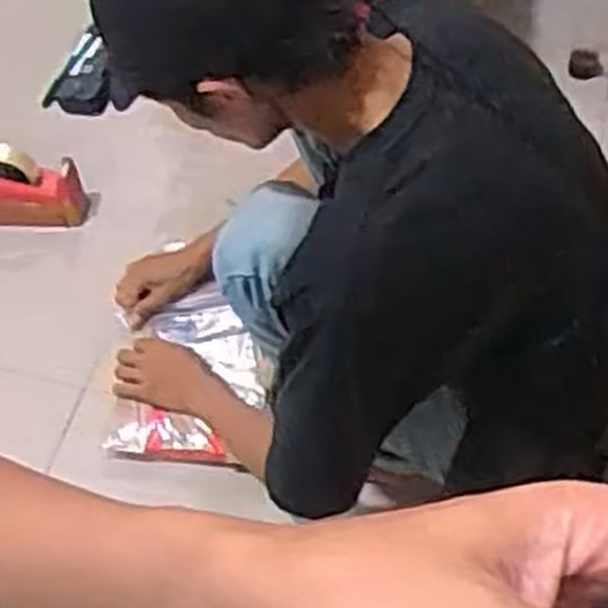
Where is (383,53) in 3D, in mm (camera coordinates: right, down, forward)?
(66, -210, 885)

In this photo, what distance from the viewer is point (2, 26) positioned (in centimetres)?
183.9

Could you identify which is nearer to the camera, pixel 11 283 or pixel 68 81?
pixel 68 81

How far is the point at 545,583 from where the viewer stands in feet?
0.931

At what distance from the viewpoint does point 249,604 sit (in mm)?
309

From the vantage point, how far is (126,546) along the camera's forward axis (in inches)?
14.02

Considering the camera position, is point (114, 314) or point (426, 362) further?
point (114, 314)

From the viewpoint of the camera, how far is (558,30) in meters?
1.823

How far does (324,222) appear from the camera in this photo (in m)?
0.882

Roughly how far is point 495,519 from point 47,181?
1.209 m

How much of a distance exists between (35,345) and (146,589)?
106.0cm

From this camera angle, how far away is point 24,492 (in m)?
0.424

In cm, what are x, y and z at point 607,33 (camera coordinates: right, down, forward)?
(51.5, -45.9, 180.6)

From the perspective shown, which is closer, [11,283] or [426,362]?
[426,362]

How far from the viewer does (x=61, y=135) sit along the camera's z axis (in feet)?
6.231

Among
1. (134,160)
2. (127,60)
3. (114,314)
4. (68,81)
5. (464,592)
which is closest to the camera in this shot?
(464,592)

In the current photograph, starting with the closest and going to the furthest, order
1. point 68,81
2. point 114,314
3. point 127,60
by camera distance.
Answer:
point 127,60
point 68,81
point 114,314

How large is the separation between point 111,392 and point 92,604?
3.001 ft

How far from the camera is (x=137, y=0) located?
813 millimetres

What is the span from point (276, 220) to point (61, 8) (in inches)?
43.74

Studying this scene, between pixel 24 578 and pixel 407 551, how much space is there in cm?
17.8

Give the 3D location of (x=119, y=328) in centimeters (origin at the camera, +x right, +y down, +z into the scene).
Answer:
(-24.0, 3.2, 133.0)

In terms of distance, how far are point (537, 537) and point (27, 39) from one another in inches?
68.17
